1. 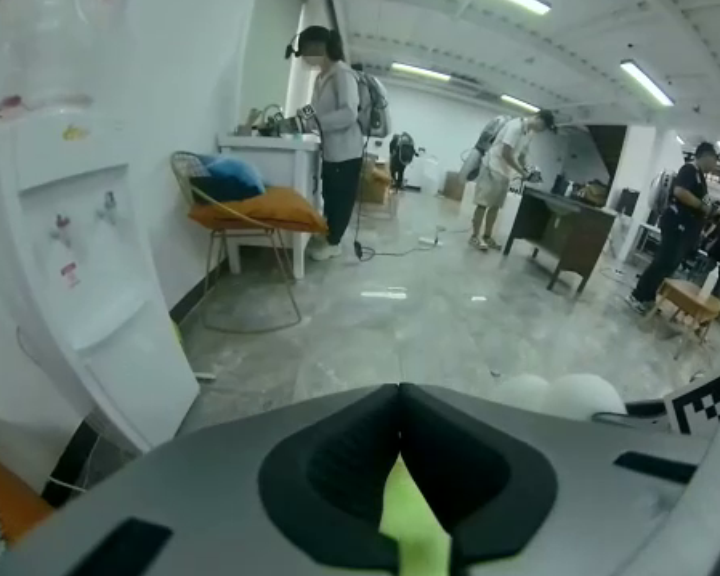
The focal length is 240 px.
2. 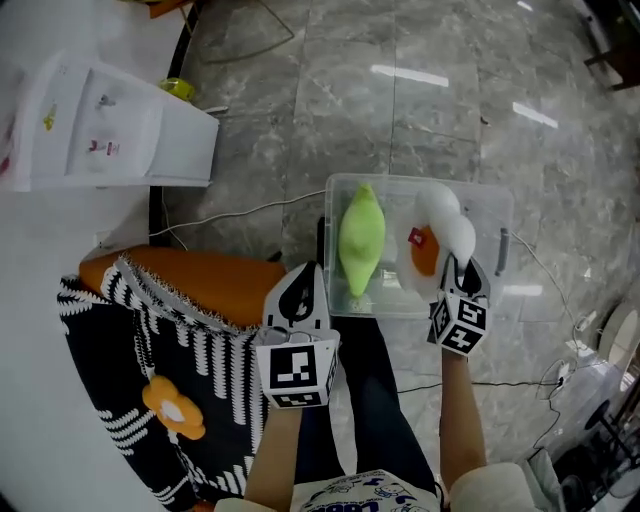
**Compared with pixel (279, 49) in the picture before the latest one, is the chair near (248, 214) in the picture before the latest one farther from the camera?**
nope

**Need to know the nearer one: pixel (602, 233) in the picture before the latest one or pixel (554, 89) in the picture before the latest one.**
pixel (602, 233) in the picture before the latest one

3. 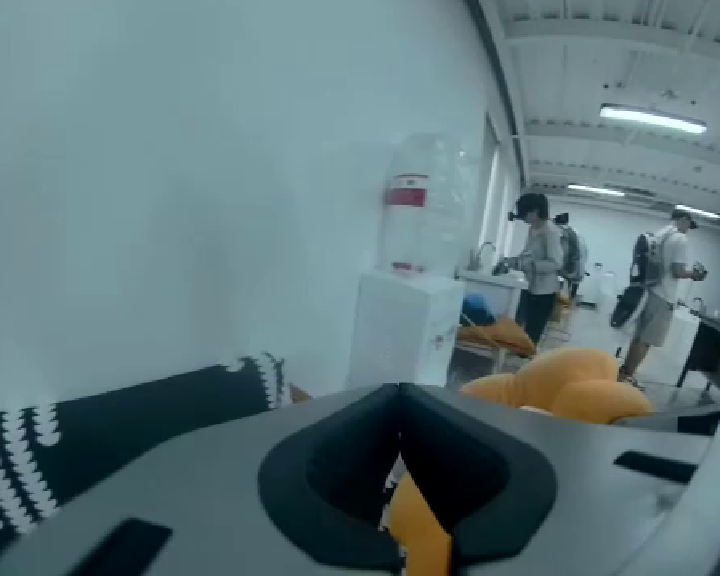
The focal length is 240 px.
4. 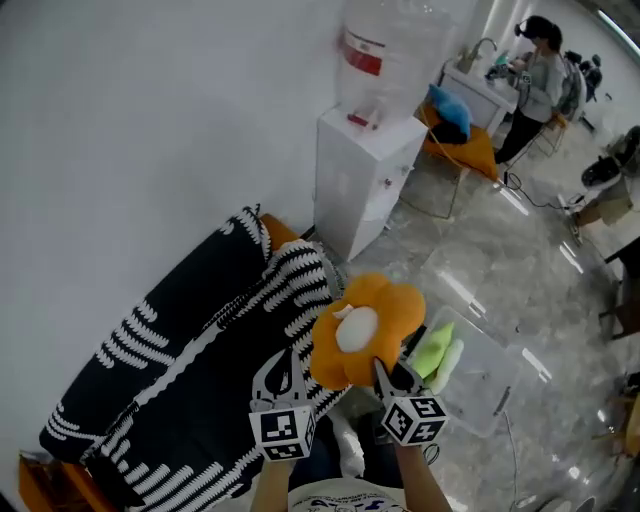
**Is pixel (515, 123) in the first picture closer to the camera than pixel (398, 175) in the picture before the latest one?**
nope

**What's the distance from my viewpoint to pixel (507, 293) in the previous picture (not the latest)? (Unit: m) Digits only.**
1.53

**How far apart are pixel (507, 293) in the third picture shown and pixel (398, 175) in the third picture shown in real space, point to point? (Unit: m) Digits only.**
1.28

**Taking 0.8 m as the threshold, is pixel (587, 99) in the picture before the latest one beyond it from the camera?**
yep

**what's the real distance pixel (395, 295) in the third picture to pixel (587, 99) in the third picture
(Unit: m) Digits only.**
3.34

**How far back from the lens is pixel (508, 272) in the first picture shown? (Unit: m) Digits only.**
1.96

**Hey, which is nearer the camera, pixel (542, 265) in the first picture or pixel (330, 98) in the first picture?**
pixel (330, 98) in the first picture

